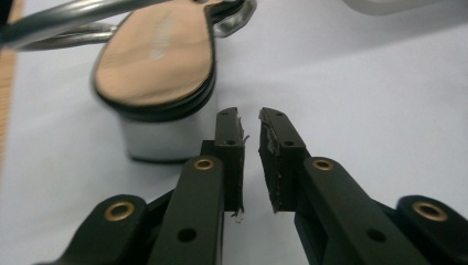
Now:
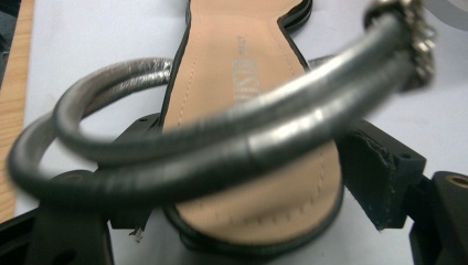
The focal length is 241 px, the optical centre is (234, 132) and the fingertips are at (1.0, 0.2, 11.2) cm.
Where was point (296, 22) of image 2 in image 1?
[227, 12]
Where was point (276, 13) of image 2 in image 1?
[208, 1]
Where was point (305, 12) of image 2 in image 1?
[238, 3]
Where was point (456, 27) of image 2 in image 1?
[364, 12]
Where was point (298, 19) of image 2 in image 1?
[230, 9]
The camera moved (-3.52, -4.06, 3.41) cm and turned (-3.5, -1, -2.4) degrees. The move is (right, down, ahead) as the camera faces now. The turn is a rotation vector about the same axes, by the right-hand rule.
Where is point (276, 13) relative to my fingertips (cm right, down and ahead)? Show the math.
In image 1: (208, 1)
Lens distortion: small
Without the rotation = (208, 1) rotated by (3.5, 1, 2.4) degrees = (217, -19)
Shift in x = 217 - 276 = -59 px
Pixels from centre = 217 - 234 = -17 px
Depth = (focal length × move right - pixels from centre × move ahead) / shift = (241 × (-3.52) - (-17) × 3.41) / (-59) = (-848.32 - (-57.97)) / (-59) = -790.35 / (-59) = 13.4 cm
Right of the camera = (x - centre x) × depth / focal length = (276 - 234) × 13.4 / 241 = 2.3 cm
Down from the camera = (y - centre y) × depth / focal length = (13 - 132) × 13.4 / 241 = -6.6 cm
Offset = (right, down, depth) - fingertips = (2.3, -6.6, 13.4) - (1.0, 0.2, 11.2) = (1.3, -6.8, 2.2) cm
Would closing now pinch that exact spot? no
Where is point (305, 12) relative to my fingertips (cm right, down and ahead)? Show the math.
In image 1: (238, 3)
Lens distortion: small
Without the rotation = (238, 3) rotated by (3.5, 1, 2.4) degrees = (248, -16)
Shift in x = 248 - 305 = -57 px
Pixels from centre = 248 - 234 = 14 px
Depth = (focal length × move right - pixels from centre × move ahead) / shift = (241 × (-3.52) - 14 × 3.41) / (-57) = (-848.32 - 47.74) / (-57) = -896.06 / (-57) = 15.7 cm
Right of the camera = (x - centre x) × depth / focal length = (305 - 234) × 15.7 / 241 = 4.6 cm
Down from the camera = (y - centre y) × depth / focal length = (12 - 132) × 15.7 / 241 = -7.8 cm
Offset = (right, down, depth) - fingertips = (4.6, -7.8, 15.7) - (1.0, 0.2, 11.2) = (3.6, -8.0, 4.5) cm
Would closing now pinch that exact spot? no
